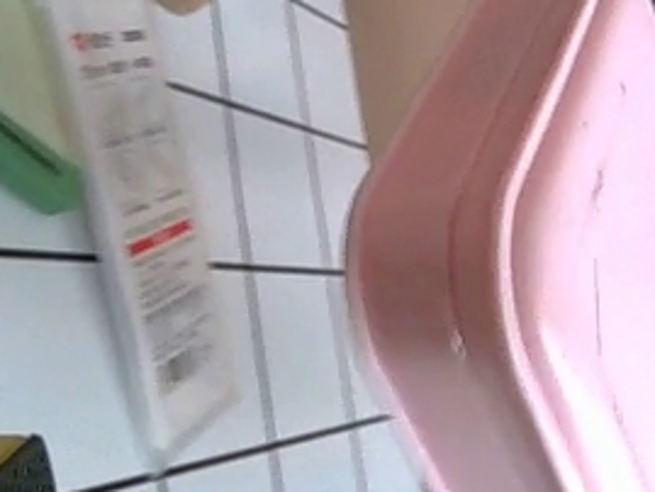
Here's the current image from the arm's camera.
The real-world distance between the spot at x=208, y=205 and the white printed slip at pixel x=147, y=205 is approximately 3.2 in.
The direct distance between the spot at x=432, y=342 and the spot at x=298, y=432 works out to 18.4 in.
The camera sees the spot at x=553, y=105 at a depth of 5.2 in.
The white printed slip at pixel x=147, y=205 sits 18.2 in from the camera.
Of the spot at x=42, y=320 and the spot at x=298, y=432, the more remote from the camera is the spot at x=298, y=432.
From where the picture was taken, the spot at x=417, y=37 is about 32.4 in away.
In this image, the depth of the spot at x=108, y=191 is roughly 17.2 in.
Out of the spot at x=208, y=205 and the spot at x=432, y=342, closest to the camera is the spot at x=432, y=342.
